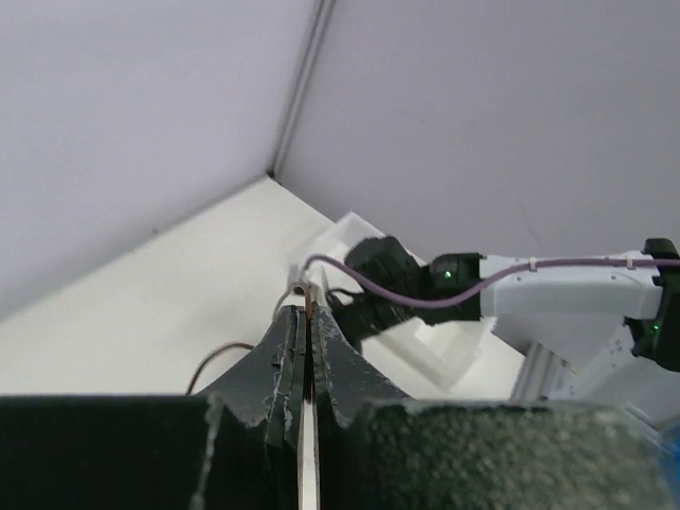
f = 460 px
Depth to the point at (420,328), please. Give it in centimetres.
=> Estimated at 91.8 centimetres.
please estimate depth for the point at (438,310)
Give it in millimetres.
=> Roughly 545 millimetres.
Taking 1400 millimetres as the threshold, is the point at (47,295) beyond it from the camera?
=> no
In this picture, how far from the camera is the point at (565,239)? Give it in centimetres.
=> It's 89.0 centimetres away.
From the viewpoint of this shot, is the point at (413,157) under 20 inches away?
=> no
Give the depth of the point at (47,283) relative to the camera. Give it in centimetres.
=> It's about 69.8 centimetres away.
